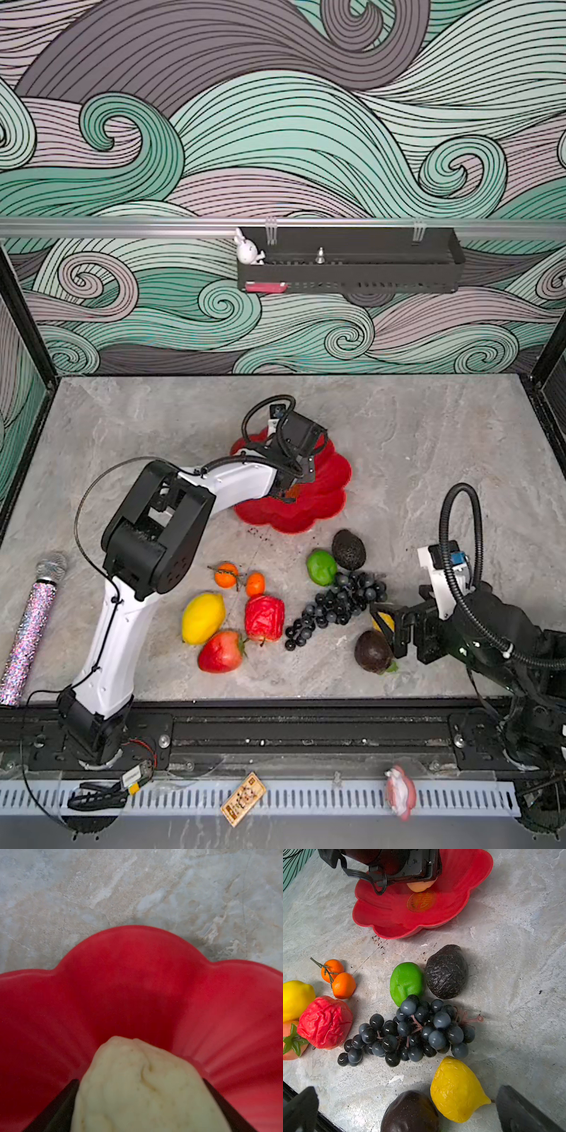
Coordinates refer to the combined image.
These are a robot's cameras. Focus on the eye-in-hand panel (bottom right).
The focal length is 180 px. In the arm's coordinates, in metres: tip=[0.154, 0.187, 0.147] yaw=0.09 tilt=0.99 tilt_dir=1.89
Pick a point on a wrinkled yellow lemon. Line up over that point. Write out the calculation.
Wrinkled yellow lemon: pixel (456, 1089)
Where the gripper would land: (438, 1095)
Error right in the picture ≈ 0.017 m
Error up in the picture ≈ 0.004 m
Picture right, in the arm's axes = (cos(yaw), sin(yaw)) = (cos(0.09), sin(0.09)) = (0.996, 0.090)
Picture up, in the arm's axes = (-sin(yaw), cos(yaw)) = (-0.090, 0.996)
Move = error right × picture right + error up × picture up = 0.017 × (0.996, 0.090) + 0.004 × (-0.090, 0.996) = (0.017, 0.006) m
New position = tip + move = (0.154, 0.187) + (0.017, 0.006) = (0.171, 0.193) m
Distance to move = √(0.017² + 0.006²) = 0.018 m
Lined up before moving (within 0.02 m)? 0.018 < 0.02, so yes
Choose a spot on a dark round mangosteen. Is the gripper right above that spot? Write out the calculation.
Dark round mangosteen: pixel (408, 1123)
Where the gripper would land: (438, 1095)
Error right in the picture ≈ -0.028 m
Error up in the picture ≈ -0.021 m
Picture right, in the arm's axes = (cos(yaw), sin(yaw)) = (cos(0.09), sin(0.09)) = (0.996, 0.090)
Picture up, in the arm's axes = (-sin(yaw), cos(yaw)) = (-0.090, 0.996)
Move = error right × picture right + error up × picture up = -0.028 × (0.996, 0.090) + (-0.021) × (-0.090, 0.996) = (-0.026, -0.023) m
New position = tip + move = (0.154, 0.187) + (-0.026, -0.023) = (0.128, 0.164) m
Distance to move = √((-0.026)² + (-0.023)²) = 0.035 m
Lined up (within 0.02 m)? 0.035 ≥ 0.02, so no
